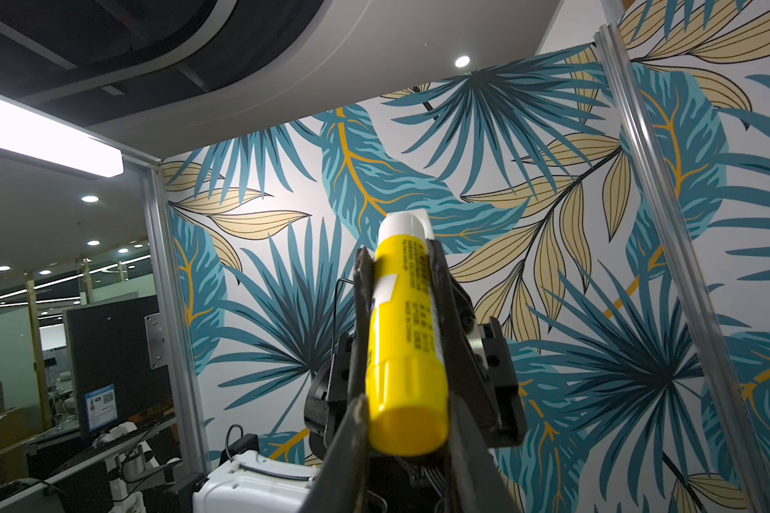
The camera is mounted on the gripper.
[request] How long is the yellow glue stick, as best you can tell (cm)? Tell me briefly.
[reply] Somewhere around 8.9 centimetres.
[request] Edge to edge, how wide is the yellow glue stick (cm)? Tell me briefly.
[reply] Around 2.1 centimetres across.
